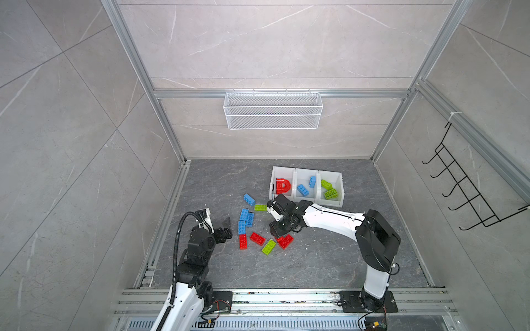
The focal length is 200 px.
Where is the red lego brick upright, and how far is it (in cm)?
(243, 239), 89.4 cm
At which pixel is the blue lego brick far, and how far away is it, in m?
(250, 200), 1.011 m
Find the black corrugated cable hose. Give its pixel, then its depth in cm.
(192, 213), 62.3 cm
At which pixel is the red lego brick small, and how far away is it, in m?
(258, 239), 0.891 m
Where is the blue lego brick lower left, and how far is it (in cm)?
(242, 223), 93.9 cm
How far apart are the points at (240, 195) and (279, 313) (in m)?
0.554
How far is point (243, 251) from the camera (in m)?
0.876
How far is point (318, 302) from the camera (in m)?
0.765
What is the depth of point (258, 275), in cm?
81.4
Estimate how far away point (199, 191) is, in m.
1.083
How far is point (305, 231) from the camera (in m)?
0.937
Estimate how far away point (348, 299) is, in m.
0.751
